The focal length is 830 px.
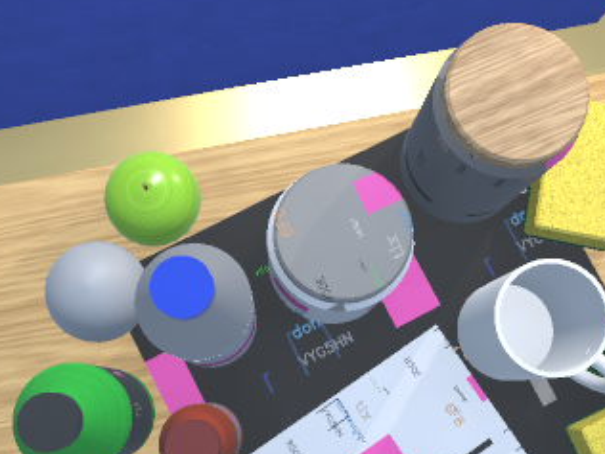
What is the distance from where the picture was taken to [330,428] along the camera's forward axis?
0.570 meters

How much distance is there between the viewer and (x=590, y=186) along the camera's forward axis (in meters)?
0.578

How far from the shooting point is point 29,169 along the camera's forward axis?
136.4 centimetres

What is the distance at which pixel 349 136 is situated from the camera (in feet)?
2.014
